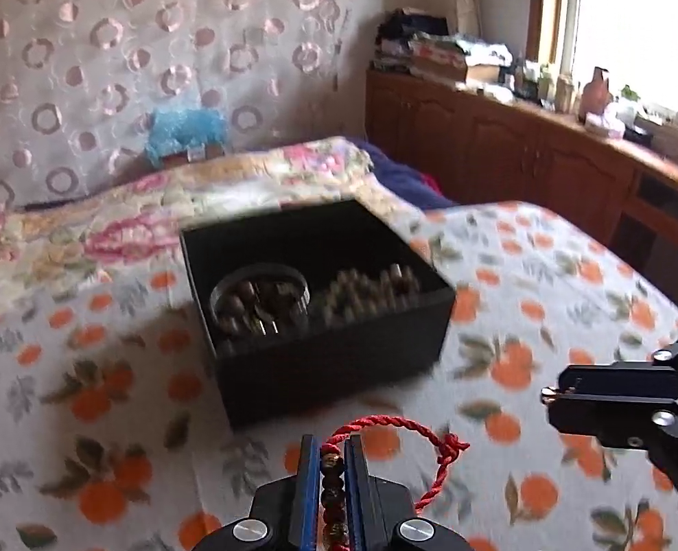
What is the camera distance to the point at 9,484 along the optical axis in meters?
0.156

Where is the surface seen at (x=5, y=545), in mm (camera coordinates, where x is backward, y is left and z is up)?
(-127, 169, -125)

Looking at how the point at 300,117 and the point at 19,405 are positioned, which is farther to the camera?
the point at 300,117

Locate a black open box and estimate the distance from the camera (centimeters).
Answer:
(319, 300), 26.5 centimeters

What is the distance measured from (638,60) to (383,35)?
128.3cm

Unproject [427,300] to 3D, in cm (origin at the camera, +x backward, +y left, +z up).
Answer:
(-20.7, -4.4, -1.2)

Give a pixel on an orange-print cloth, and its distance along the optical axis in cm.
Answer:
(57, 425), 19.4 cm

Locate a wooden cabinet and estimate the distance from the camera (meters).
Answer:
(573, 171), 1.239 meters

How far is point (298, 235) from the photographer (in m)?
0.296

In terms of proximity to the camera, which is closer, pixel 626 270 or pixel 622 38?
pixel 626 270

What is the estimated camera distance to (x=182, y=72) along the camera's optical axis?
1.743 meters

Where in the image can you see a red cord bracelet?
(388, 425)

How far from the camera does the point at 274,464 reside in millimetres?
187

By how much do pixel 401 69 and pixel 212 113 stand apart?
0.952 meters

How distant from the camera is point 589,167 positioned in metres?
1.182

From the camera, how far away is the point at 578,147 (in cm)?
119.8

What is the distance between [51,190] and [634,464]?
2.190 m

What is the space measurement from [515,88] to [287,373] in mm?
1854

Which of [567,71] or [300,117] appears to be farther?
[300,117]

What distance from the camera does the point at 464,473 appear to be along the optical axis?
185 mm

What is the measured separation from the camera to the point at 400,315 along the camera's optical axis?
0.203 meters
